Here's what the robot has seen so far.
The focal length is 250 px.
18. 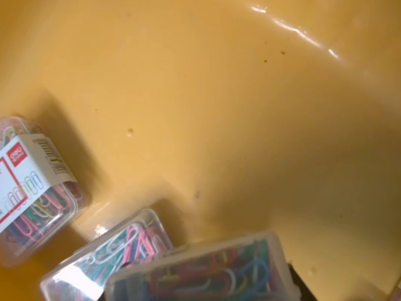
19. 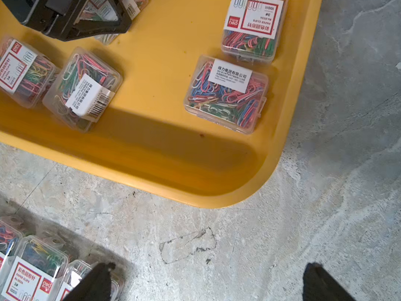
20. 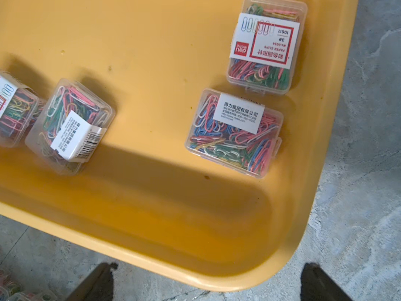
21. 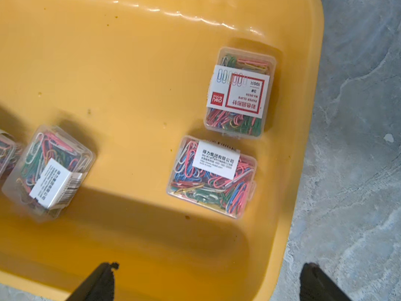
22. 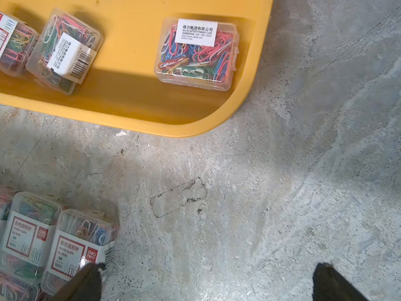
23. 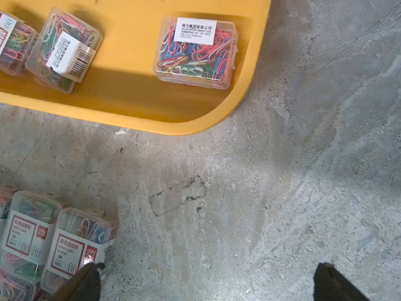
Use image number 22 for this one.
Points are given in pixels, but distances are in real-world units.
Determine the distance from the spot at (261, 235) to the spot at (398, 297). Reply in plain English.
That's roughly 10.6 cm.

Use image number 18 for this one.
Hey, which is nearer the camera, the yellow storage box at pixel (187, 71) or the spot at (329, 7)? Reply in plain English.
The spot at (329, 7), I think.

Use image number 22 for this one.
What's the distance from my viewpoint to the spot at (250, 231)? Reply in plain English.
It's roughly 21.9 cm from the lens.

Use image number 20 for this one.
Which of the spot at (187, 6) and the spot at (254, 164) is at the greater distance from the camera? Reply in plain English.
The spot at (187, 6), I'd say.

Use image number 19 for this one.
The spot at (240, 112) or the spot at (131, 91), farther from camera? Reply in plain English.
The more distant is the spot at (131, 91).

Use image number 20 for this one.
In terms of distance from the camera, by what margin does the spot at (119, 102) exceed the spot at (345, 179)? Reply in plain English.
The spot at (119, 102) is farther by 3.2 cm.

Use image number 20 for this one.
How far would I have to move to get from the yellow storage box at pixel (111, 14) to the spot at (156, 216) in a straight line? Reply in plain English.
My estimate is 18.8 cm.

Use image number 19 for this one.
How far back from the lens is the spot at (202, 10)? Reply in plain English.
Its depth is about 25.9 cm.

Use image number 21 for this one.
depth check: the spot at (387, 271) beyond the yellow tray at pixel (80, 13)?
no

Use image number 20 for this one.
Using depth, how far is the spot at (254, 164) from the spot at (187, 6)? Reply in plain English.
Roughly 15.2 cm in a straight line.

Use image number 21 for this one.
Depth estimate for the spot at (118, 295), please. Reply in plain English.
Roughly 17.3 cm from the viewpoint.

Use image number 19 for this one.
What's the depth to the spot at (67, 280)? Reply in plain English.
Around 23.2 cm.

